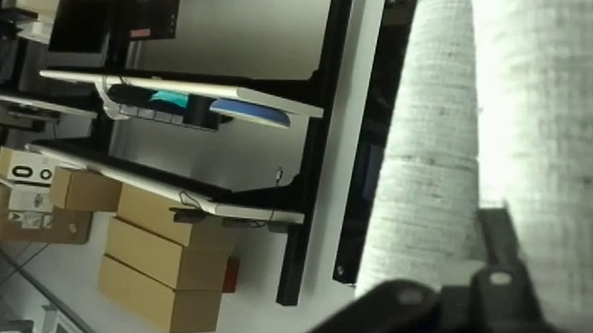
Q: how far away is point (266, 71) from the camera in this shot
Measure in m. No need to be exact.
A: Roughly 2.7 metres from the viewpoint.
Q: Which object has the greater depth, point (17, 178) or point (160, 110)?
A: Point (17, 178) is deeper.
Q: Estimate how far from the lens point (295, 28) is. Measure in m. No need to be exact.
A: Approximately 2.6 metres.
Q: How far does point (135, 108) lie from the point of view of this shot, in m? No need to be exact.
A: 2.7 metres.
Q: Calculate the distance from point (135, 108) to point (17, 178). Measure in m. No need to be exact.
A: It comes to 1.0 metres.
